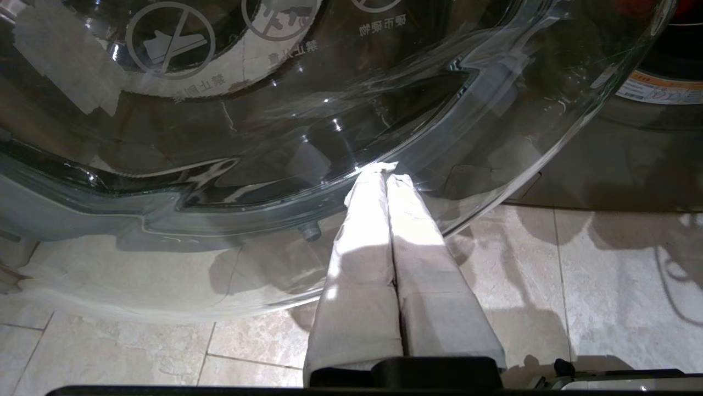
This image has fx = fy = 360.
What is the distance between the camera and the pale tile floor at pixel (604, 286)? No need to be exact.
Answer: 70 cm
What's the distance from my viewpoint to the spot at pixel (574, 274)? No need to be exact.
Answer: 71 cm
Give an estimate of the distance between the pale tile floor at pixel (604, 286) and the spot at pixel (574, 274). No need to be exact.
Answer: 6 cm
